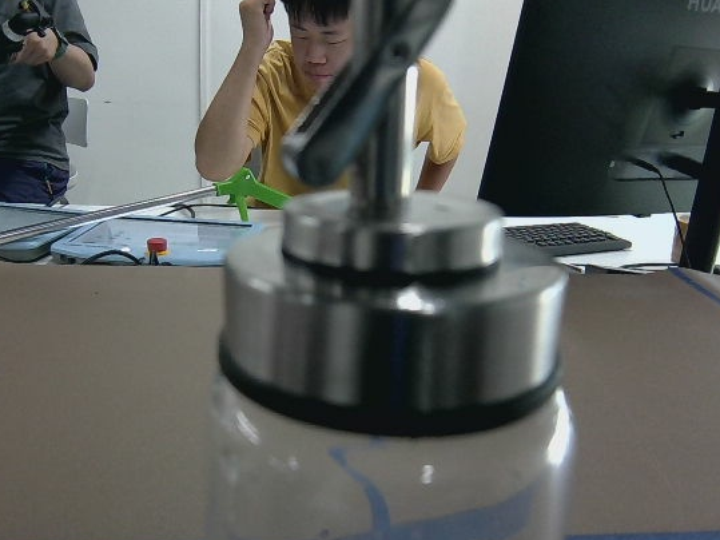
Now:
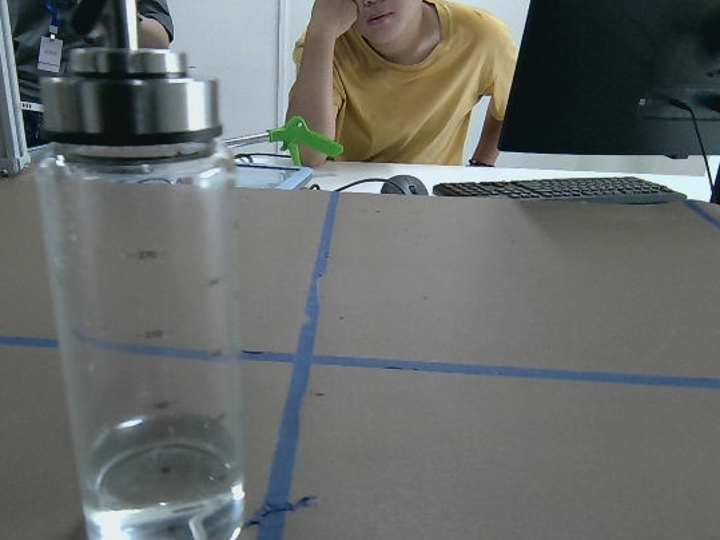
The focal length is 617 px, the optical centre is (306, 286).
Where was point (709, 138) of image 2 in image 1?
[678, 197]
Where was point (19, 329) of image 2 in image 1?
[0, 527]
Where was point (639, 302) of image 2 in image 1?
[695, 413]
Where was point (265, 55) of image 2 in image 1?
[186, 90]
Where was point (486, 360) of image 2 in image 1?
[586, 522]
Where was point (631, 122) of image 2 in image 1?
[602, 183]
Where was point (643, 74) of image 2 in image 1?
[614, 136]
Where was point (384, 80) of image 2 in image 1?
hidden
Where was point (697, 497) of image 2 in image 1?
out of view
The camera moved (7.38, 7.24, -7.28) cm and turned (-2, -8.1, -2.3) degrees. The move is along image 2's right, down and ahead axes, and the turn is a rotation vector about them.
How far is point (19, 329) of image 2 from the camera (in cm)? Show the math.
Match in image 1: (0, 527)
Lens distortion: small
With the camera's turn undone = (0, 527) rotated by (2, 8.1, 2.3) degrees = (97, 480)
Disparity in y = 480 - 329 = 151 px
Pixels from centre = 480 - 286 = 194 px
Depth = (focal length · move down - pixels from centre · move ahead) / disparity = (617 · 7.24 - 194 · (-7.28)) / 151 = (4467.08 - (-1412.32)) / 151 = 5879.4 / 151 = 38.9 cm
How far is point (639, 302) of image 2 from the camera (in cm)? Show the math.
Match in image 1: (695, 413)
Lens distortion: small
With the camera's turn undone = (695, 413) rotated by (2, 8.1, 2.3) degrees = (820, 422)
Disparity in x = 820 - 639 = 181 px
Pixels from centre = 820 - 306 = 514 px
Depth = (focal length · move right - pixels from centre · move ahead) / disparity = (617 · 7.38 - 514 · (-7.28)) / 181 = (4553.46 - (-3741.92)) / 181 = 8295.38 / 181 = 45.8 cm
